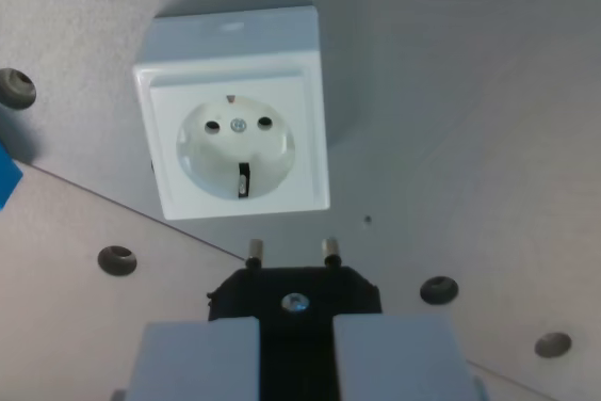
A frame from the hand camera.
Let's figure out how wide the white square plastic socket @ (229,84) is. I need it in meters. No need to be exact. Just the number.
0.06
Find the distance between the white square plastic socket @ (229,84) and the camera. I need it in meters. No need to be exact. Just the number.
0.21
